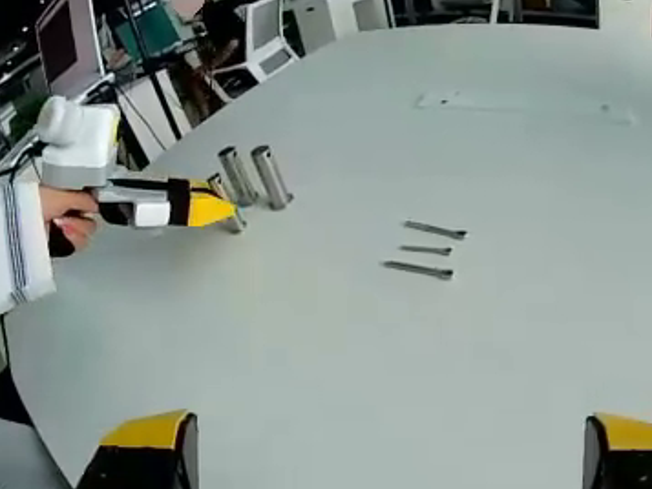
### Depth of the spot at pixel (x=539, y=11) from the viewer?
3390 mm.

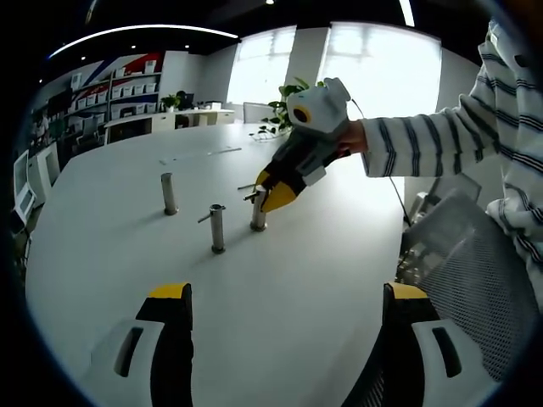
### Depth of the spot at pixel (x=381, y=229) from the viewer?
327 mm.

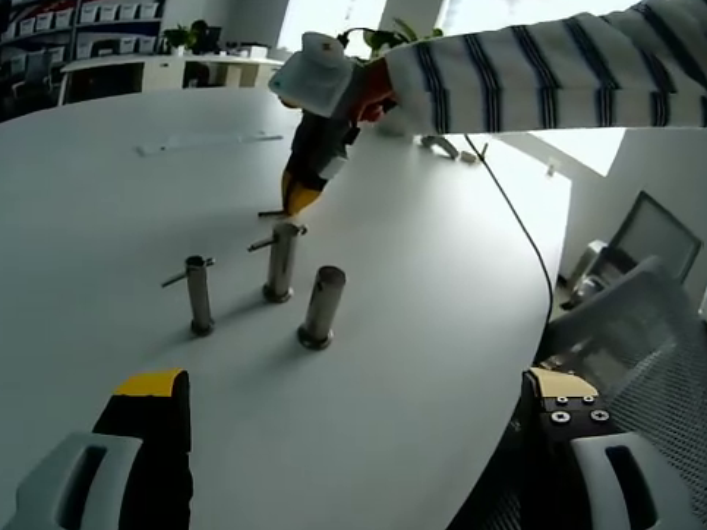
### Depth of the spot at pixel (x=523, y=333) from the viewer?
298 mm.

